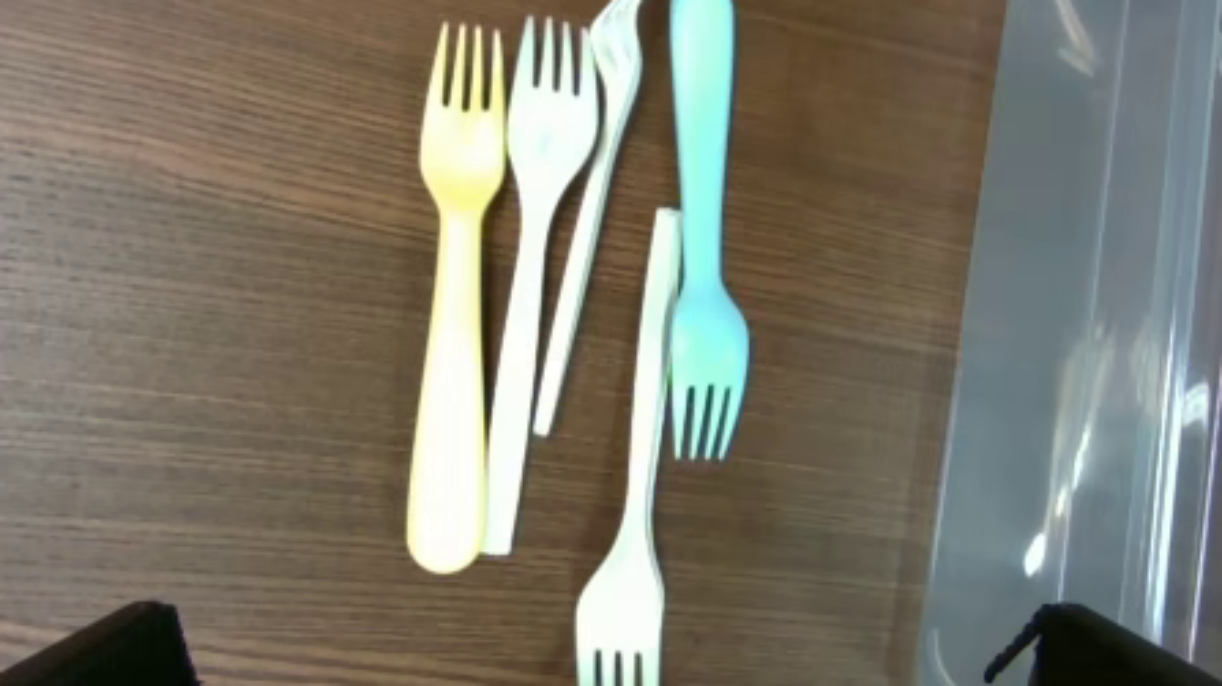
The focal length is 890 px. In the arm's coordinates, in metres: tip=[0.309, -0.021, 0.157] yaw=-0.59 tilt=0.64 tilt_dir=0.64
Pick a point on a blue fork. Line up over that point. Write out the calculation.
Blue fork: pixel (712, 340)
Spot straight below the gripper: (470, 525)
Offset right in the image ~ 0.072 m
Offset up in the image ~ 0.056 m
Image right, in the arm's axes = (cos(yaw), sin(yaw)) = (cos(-0.59), sin(-0.59)) = (0.831, -0.556)
Image up, in the arm's axes = (-sin(yaw), cos(yaw)) = (0.556, 0.831)
Move = offset right * image right + offset up * image up = 0.072 * (0.831, -0.556) + 0.056 * (0.556, 0.831) = (0.091, 0.007) m
New position = tip + move = (0.309, -0.021) + (0.091, 0.007) = (0.400, -0.014) m
Distance to move = sqrt(0.091**2 + 0.007**2) = 0.091 m
Lined up before moving (within 0.02 m)? 0.091 >= 0.02, so no
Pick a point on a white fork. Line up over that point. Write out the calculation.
White fork: pixel (553, 102)
Spot straight below the gripper: (470, 525)
Offset right in the image ~ 0.020 m
Offset up in the image ~ 0.124 m
Image right, in the arm's axes = (cos(yaw), sin(yaw)) = (cos(-0.59), sin(-0.59)) = (0.831, -0.556)
Image up, in the arm's axes = (-sin(yaw), cos(yaw)) = (0.556, 0.831)
Move = offset right * image right + offset up * image up = 0.020 * (0.831, -0.556) + 0.124 * (0.556, 0.831) = (0.086, 0.092) m
New position = tip + move = (0.309, -0.021) + (0.086, 0.092) = (0.395, 0.071) m
Distance to move = sqrt(0.086**2 + 0.092**2) = 0.126 m
Lined up before moving (within 0.02 m)? 0.126 >= 0.02, so no
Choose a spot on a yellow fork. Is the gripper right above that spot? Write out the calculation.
Yellow fork: pixel (463, 121)
Spot straight below the gripper: (470, 525)
Offset right in the image ~ -0.006 m
Offset up in the image ~ 0.120 m
Image right, in the arm's axes = (cos(yaw), sin(yaw)) = (cos(-0.59), sin(-0.59)) = (0.831, -0.556)
Image up, in the arm's axes = (-sin(yaw), cos(yaw)) = (0.556, 0.831)
Move = offset right * image right + offset up * image up = -0.006 * (0.831, -0.556) + 0.120 * (0.556, 0.831) = (0.062, 0.103) m
New position = tip + move = (0.309, -0.021) + (0.062, 0.103) = (0.371, 0.082) m
Distance to move = sqrt(0.062**2 + 0.103**2) = 0.120 m
Lined up (within 0.02 m)? 0.120 >= 0.02, so no
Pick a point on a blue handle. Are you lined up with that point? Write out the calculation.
Blue handle: pixel (701, 28)
Spot straight below the gripper: (470, 525)
Offset right in the image ~ 0.070 m
Offset up in the image ~ 0.159 m
Image right, in the arm's axes = (cos(yaw), sin(yaw)) = (cos(-0.59), sin(-0.59)) = (0.831, -0.556)
Image up, in the arm's axes = (-sin(yaw), cos(yaw)) = (0.556, 0.831)
Move = offset right * image right + offset up * image up = 0.070 * (0.831, -0.556) + 0.159 * (0.556, 0.831) = (0.147, 0.093) m
New position = tip + move = (0.309, -0.021) + (0.147, 0.093) = (0.456, 0.072) m
Distance to move = sqrt(0.147**2 + 0.093**2) = 0.174 m
Lined up (within 0.02 m)? 0.174 >= 0.02, so no
